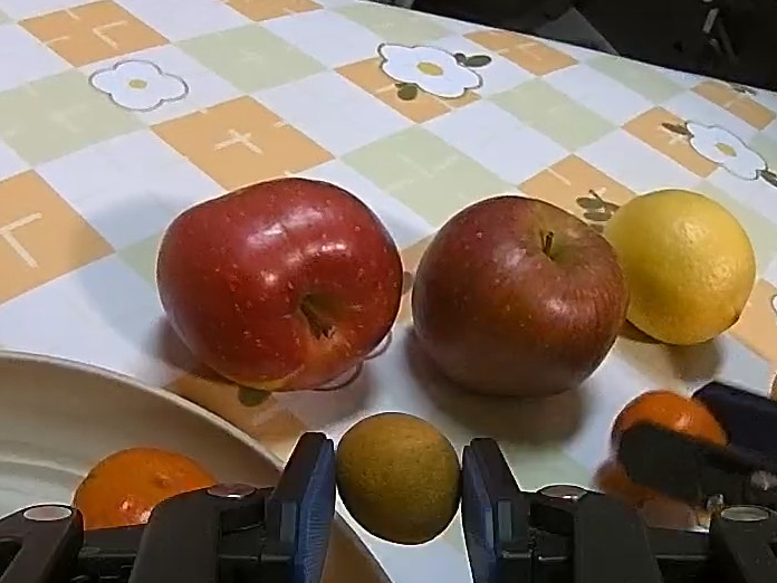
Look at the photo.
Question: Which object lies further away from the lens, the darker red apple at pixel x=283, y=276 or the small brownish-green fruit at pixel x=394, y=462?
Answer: The darker red apple.

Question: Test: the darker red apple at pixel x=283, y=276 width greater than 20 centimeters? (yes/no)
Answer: No.

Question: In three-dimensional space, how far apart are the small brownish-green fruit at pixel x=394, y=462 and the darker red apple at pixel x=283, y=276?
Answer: 8.3 centimeters.

